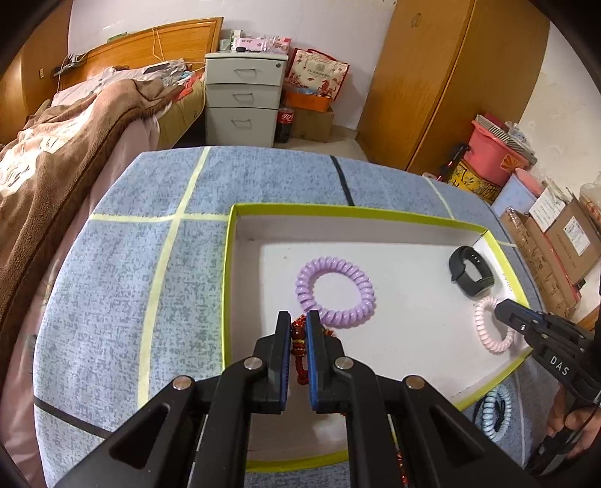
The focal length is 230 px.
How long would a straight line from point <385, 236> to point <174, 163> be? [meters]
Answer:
The estimated distance from point <174, 163> to point <385, 236> is 0.228 m.
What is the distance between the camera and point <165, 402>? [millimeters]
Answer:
Point <165, 402> lies at roughly 48 mm from the camera.
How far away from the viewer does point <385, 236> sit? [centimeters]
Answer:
Along the camera's viewing axis, point <385, 236> is 18.7 cm out.
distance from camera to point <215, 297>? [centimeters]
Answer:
The estimated depth of point <215, 297> from the camera is 13.7 cm.
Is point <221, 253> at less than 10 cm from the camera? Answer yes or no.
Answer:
no
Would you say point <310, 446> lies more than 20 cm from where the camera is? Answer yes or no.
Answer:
no
